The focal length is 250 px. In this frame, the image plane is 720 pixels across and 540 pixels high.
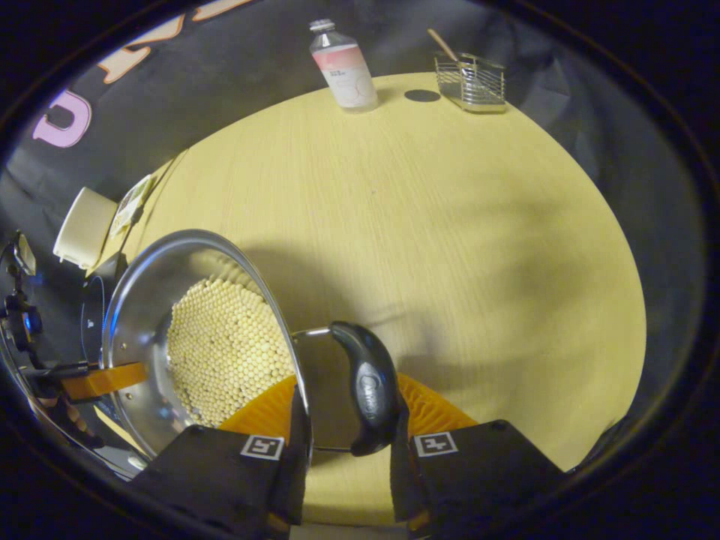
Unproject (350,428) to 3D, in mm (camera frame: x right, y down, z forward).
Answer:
(-4, 130, 139)

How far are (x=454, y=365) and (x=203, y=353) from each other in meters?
0.22

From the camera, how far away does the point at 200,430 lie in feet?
0.18

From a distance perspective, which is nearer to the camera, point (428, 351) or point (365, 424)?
point (365, 424)

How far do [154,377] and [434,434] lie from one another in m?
0.30

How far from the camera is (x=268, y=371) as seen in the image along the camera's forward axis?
6.30 inches

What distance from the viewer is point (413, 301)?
6.51 inches

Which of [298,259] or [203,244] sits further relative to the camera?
[298,259]

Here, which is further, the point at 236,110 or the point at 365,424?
the point at 236,110

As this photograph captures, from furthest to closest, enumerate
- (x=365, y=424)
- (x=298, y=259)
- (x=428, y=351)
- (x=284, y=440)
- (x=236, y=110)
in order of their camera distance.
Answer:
1. (x=236, y=110)
2. (x=298, y=259)
3. (x=428, y=351)
4. (x=365, y=424)
5. (x=284, y=440)

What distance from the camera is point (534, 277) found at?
0.15 metres

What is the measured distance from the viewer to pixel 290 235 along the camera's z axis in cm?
20.8

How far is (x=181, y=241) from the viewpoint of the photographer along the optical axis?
0.16 meters

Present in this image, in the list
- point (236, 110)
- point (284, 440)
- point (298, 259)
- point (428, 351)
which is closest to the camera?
point (284, 440)

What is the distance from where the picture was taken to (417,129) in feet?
0.74

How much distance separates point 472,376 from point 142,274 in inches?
12.04

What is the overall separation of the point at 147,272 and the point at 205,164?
10.19 inches

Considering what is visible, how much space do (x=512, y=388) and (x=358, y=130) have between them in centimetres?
32.8

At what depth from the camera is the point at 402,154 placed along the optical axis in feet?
0.71

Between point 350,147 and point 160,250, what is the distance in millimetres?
230

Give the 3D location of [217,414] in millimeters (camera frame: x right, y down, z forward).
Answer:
(-130, 152, 154)

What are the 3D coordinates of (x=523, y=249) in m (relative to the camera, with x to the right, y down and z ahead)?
(0.131, -0.019, 0.159)

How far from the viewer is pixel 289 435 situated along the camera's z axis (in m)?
0.07
